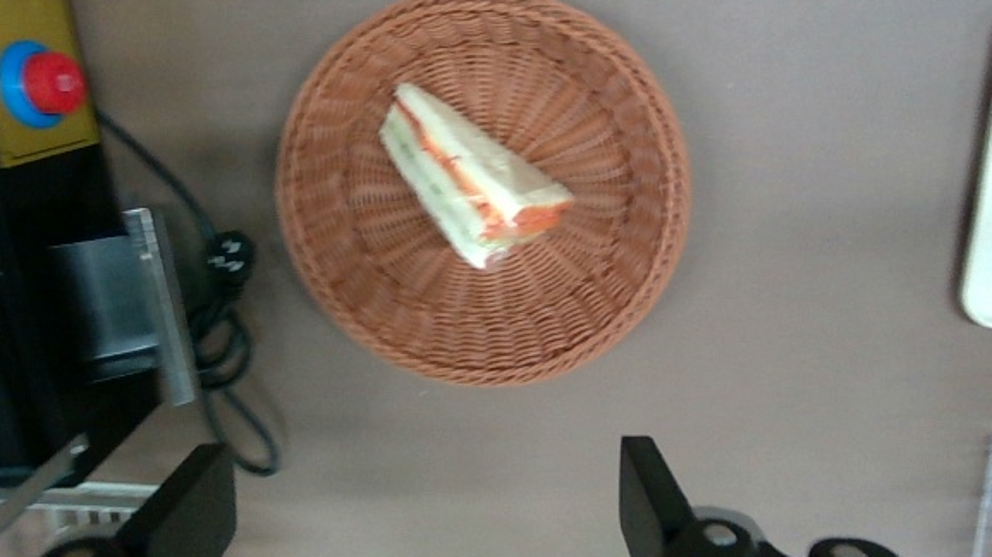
Q: In image coordinates, is the red button located right or left of the sandwich?
A: Left
Q: Considering the location of the sandwich at pixel (471,184), what displacement along the camera's left/right, up/down and forward/back would the round reddish-brown wicker basket at pixel (604,282) need to reach it? Give it in millimeters.
A: Left 97 millimetres, up 73 millimetres, back 68 millimetres
Q: Given the red button, is the round reddish-brown wicker basket at pixel (604,282) down or up from it in the picture?
A: Down
